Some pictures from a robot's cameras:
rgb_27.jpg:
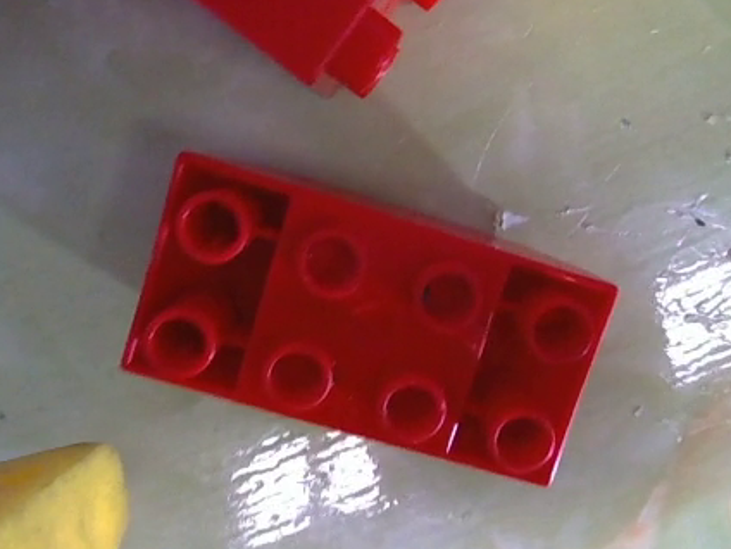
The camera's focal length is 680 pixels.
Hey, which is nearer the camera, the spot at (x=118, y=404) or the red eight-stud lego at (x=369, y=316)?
the red eight-stud lego at (x=369, y=316)
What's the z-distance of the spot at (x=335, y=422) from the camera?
99 millimetres
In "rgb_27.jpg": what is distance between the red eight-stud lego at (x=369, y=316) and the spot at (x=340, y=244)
11 millimetres
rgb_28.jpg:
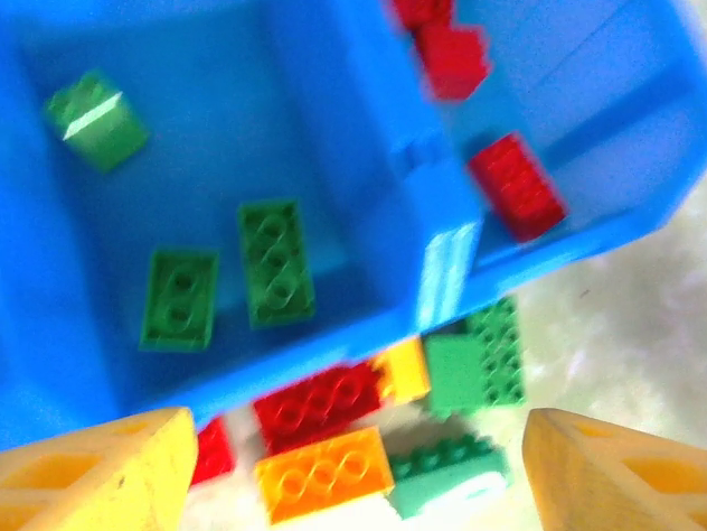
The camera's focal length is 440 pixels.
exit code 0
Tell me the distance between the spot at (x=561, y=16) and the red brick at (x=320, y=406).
258 millimetres
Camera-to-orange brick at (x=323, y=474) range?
222 millimetres
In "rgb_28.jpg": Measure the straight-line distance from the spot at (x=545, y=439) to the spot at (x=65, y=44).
302 millimetres
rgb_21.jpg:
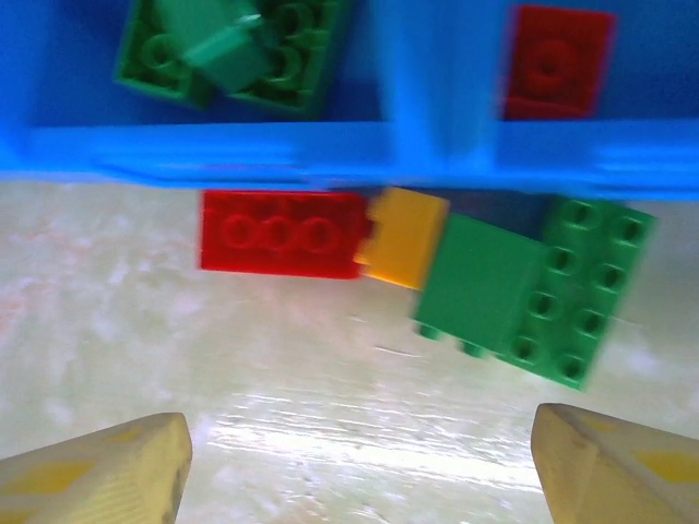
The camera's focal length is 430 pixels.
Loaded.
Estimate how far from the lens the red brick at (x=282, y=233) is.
164 millimetres
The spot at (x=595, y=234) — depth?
140 millimetres
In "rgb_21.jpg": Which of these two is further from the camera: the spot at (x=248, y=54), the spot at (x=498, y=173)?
the spot at (x=248, y=54)
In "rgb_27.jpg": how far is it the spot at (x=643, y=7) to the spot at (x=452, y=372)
66 millimetres
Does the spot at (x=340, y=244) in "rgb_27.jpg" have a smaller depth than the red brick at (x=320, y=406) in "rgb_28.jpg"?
yep
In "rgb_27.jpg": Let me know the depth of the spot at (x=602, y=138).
108 millimetres
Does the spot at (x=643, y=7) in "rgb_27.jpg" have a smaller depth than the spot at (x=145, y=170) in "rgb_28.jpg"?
yep
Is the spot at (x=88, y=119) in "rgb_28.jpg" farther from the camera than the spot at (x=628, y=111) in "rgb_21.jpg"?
yep
